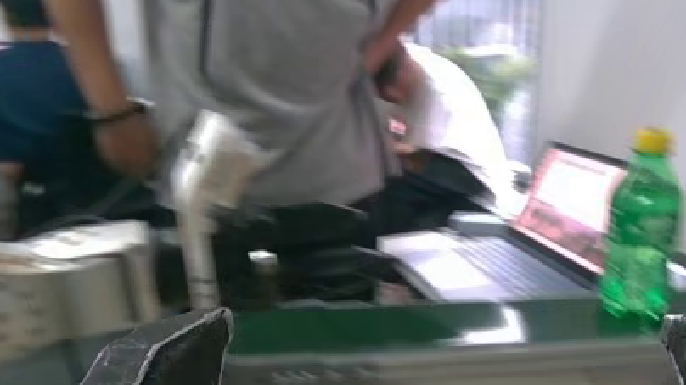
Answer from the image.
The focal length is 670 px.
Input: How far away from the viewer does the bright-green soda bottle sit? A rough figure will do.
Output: roughly 49 cm
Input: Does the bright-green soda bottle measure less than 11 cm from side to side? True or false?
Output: true
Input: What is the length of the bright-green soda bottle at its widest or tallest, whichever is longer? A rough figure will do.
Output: roughly 14 cm
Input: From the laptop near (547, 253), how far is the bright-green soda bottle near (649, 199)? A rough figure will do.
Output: roughly 79 cm
